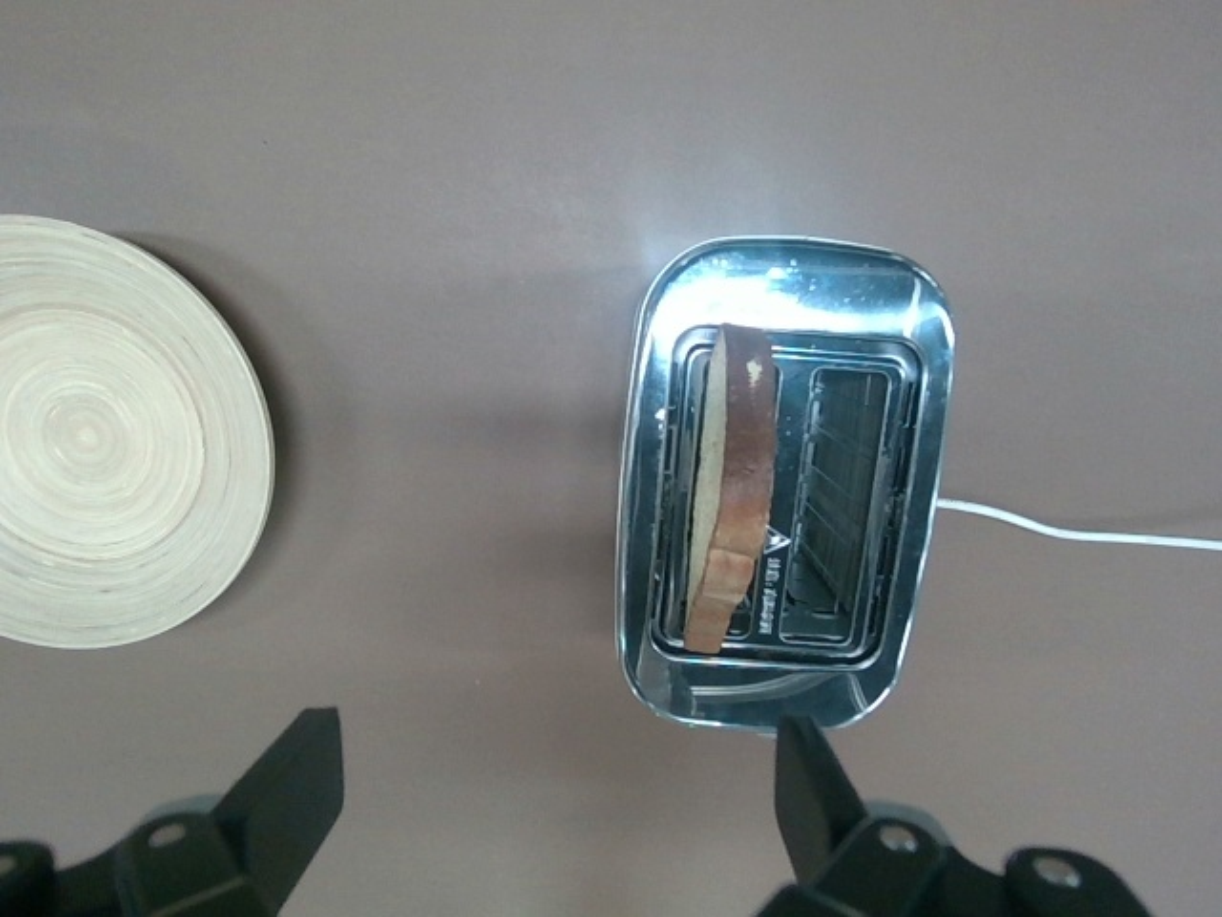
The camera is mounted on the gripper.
Q: Quick check: the toaster wider than 10 cm? Yes or no?
A: yes
Q: I'd like the real length of the toaster, please.
A: 24.6 cm
Q: In this picture, how far from the camera is the toaster?
A: 34.1 cm
